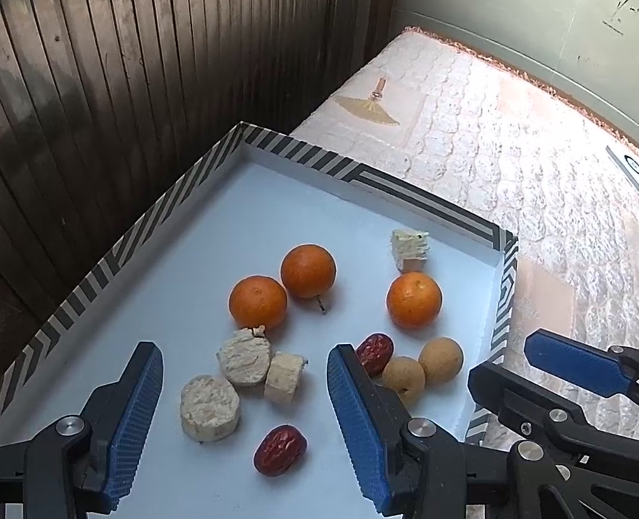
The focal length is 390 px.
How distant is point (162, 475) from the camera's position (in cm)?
16.4

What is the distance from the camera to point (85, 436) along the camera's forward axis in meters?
0.06

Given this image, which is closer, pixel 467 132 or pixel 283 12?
pixel 467 132

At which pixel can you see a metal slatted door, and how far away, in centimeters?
[121, 58], 24.8 centimeters

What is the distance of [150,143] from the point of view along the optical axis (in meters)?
0.33

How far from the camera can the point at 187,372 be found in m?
0.20

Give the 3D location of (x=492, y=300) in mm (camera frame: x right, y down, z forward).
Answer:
(124, 28, 255)

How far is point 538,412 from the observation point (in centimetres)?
11.5

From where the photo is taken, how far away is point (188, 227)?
0.26 m

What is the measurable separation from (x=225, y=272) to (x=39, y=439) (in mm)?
187

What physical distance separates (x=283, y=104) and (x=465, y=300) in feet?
1.45

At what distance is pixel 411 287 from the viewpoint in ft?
0.73

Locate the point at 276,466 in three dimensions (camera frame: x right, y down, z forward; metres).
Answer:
(-0.017, 0.098, 0.165)

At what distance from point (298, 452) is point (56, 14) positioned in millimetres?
302

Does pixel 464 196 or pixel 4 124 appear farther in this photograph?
pixel 464 196

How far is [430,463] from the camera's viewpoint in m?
0.07

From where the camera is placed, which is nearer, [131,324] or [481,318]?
[131,324]

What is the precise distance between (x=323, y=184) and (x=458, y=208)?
10.3cm
